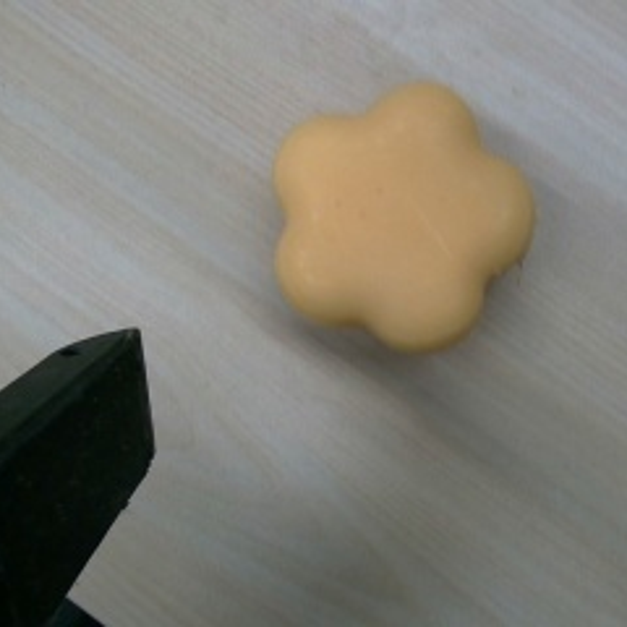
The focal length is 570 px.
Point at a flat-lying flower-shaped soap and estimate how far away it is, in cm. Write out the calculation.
Location: (408, 207)
Endpoints: (400, 87), (408, 351)
Size in the image = sqrt((408 - 400)^2 + (351 - 87)^2) = 264 px
Real size ≈ 6.1 cm
Distance from the camera = focal length * real size / size in the image = 570 * 6.1 / 264 = 13.2 cm
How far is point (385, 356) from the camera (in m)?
0.163
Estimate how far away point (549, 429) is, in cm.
16.0
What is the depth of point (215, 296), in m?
0.165
